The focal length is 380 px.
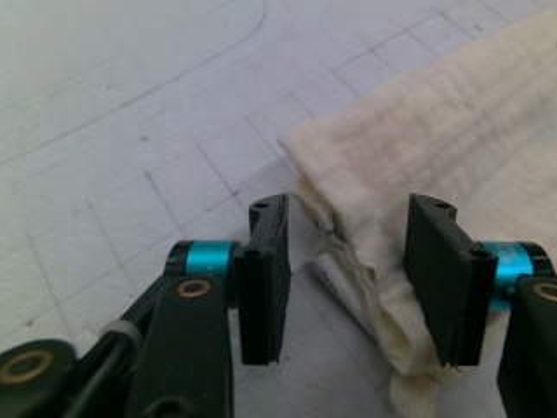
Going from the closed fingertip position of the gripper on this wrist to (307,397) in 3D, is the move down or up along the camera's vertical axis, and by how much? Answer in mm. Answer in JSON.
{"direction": "down", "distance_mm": 41}

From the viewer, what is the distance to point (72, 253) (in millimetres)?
118

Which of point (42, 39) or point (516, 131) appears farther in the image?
point (42, 39)

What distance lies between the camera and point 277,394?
0.317 feet

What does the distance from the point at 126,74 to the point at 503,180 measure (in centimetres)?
13.9

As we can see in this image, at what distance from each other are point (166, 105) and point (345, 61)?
0.230 ft

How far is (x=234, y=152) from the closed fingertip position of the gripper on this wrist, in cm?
4.7

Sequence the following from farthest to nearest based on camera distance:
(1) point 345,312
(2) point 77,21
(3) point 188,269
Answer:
(2) point 77,21 → (1) point 345,312 → (3) point 188,269

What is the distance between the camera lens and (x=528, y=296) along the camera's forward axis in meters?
0.06

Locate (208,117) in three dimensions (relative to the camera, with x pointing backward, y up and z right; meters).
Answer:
(-0.138, 0.033, -0.025)

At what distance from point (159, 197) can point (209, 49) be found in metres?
0.07

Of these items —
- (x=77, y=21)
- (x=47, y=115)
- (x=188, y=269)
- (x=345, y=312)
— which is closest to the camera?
(x=188, y=269)

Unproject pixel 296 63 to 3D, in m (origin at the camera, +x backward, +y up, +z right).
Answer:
(-0.147, 0.057, 0.007)

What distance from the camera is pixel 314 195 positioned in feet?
0.33

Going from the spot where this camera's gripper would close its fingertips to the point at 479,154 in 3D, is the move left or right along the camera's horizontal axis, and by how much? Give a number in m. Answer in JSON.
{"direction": "right", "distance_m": 0.041}

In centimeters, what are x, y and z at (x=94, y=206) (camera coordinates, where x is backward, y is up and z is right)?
(-12.5, 0.1, -5.8)

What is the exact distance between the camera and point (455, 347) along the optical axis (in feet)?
0.22

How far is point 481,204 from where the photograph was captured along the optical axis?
101mm

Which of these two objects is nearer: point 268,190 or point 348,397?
point 348,397

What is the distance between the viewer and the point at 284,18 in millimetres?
159

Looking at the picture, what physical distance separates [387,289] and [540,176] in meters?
0.06

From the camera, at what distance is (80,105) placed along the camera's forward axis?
144 mm

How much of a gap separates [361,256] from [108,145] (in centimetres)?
9.6

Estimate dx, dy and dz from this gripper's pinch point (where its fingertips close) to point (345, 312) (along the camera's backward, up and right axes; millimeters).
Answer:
(13, -20, -2)

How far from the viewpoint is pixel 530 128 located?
0.12 metres

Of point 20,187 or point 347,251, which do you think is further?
point 20,187

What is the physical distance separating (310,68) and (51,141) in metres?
0.10
